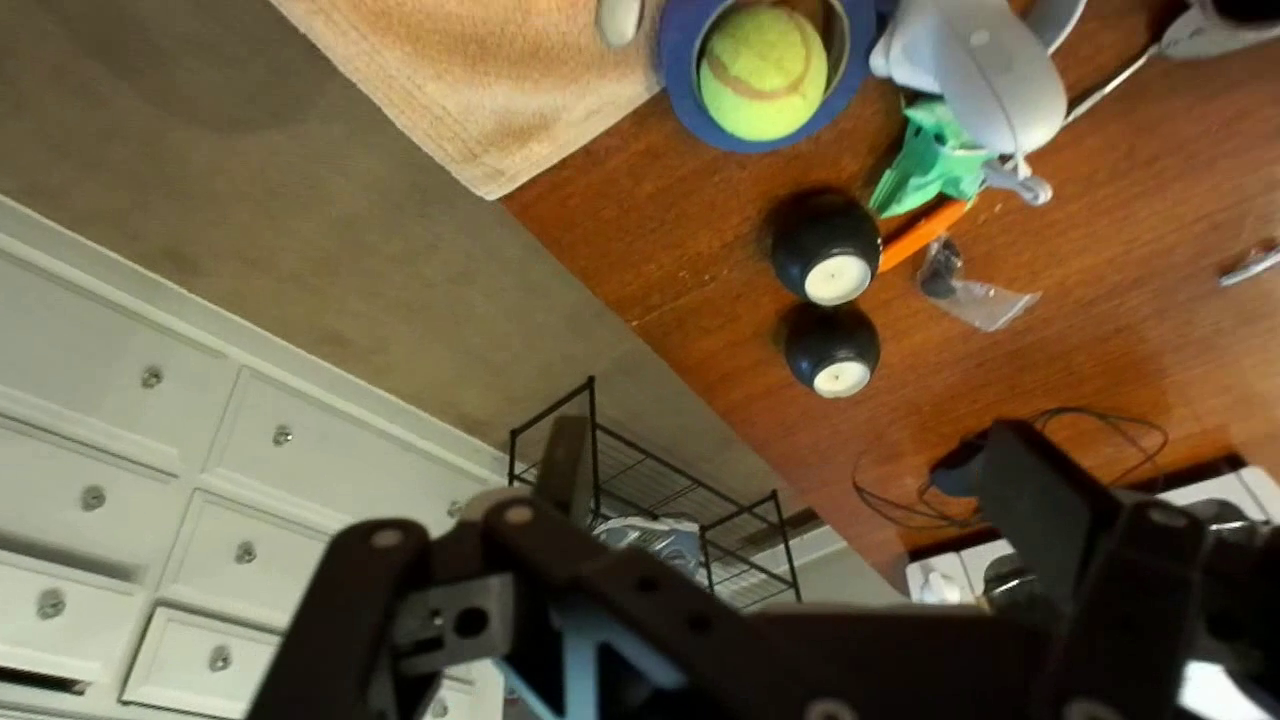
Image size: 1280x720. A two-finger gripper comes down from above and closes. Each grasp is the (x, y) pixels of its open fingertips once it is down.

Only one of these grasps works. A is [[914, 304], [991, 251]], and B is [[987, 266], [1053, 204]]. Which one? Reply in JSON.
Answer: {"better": "A", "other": "finger_hits_object"}

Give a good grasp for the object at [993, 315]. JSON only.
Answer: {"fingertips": [[929, 306], [988, 254]]}

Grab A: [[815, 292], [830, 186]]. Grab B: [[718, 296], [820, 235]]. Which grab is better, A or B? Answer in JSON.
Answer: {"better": "A", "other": "finger_hits_object"}

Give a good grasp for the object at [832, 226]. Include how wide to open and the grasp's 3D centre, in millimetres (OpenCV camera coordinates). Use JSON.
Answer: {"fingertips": [[755, 265], [891, 215]], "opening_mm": 87, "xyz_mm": [110, -76, 458]}

